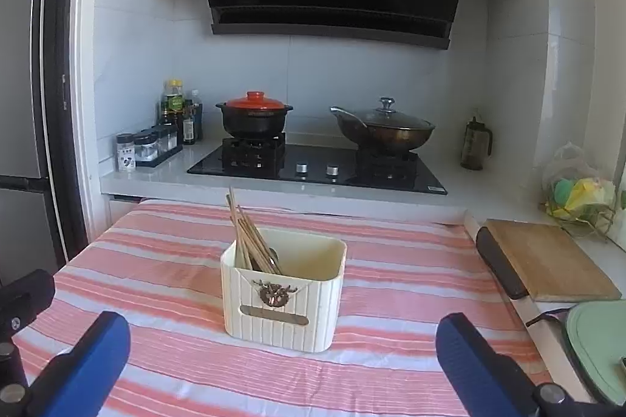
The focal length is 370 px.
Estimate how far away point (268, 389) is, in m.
0.432
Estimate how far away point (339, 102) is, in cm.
140.9
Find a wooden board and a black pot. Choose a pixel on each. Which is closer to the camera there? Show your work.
Wooden board: pixel (546, 255), depth ≈ 60.2 cm
Black pot: pixel (245, 124), depth ≈ 115.0 cm
Compare the depths: 60.2 < 115.0
Answer: wooden board
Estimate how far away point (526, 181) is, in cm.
93.2
